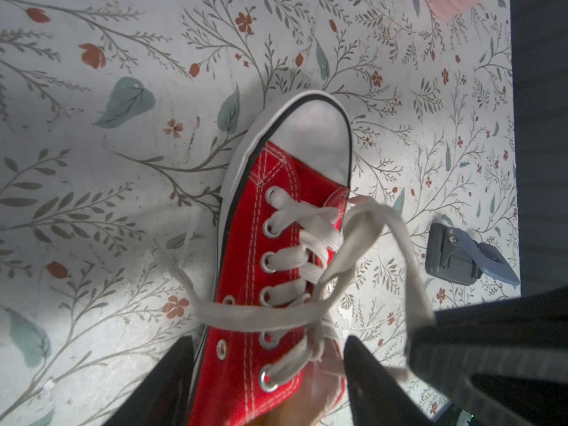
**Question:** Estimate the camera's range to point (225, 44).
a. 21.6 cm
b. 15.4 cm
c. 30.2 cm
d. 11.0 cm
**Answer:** b.

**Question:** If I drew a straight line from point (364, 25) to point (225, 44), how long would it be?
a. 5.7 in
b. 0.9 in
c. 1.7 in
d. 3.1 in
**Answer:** a.

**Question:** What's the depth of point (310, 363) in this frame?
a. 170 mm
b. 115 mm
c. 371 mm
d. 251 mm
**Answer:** b.

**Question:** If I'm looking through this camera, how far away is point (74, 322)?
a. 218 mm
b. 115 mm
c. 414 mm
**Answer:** b.

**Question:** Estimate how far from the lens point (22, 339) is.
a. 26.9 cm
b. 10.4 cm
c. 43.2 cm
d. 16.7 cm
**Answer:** b.

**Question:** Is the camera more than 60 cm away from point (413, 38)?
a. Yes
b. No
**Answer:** b.

